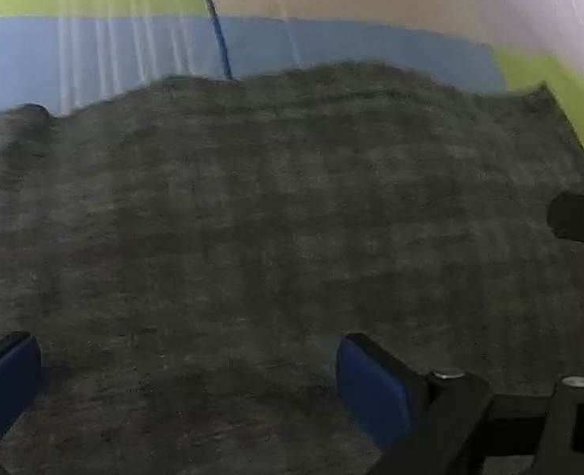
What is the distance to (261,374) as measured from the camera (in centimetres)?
17.2

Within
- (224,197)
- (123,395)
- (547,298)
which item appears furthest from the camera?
(547,298)

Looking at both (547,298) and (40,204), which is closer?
(40,204)

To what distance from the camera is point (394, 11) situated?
318 millimetres

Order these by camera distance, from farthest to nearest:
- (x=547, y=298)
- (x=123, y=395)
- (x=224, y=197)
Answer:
(x=547, y=298) > (x=224, y=197) > (x=123, y=395)

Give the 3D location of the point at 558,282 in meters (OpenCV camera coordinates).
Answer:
(0.115, 0.020, 0.237)

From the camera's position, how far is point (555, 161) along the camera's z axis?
270mm

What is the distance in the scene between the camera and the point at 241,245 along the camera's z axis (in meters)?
0.188

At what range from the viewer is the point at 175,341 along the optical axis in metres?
0.168

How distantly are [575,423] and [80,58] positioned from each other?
9.17 inches

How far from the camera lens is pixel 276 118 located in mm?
215

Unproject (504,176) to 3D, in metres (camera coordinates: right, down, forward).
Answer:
(0.093, -0.025, 0.245)

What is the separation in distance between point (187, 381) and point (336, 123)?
111mm

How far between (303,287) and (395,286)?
3.5 centimetres

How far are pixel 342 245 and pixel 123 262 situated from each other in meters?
0.073

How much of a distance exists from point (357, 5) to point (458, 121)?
105 millimetres

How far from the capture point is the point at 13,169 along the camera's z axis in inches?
7.44

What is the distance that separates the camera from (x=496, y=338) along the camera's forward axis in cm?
21.6

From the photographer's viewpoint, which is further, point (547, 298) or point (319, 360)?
point (547, 298)

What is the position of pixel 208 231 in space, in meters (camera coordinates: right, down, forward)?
(-0.026, -0.002, 0.186)

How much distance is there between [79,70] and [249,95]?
7.9 centimetres

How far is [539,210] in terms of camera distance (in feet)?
0.811

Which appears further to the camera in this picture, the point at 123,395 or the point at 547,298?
the point at 547,298
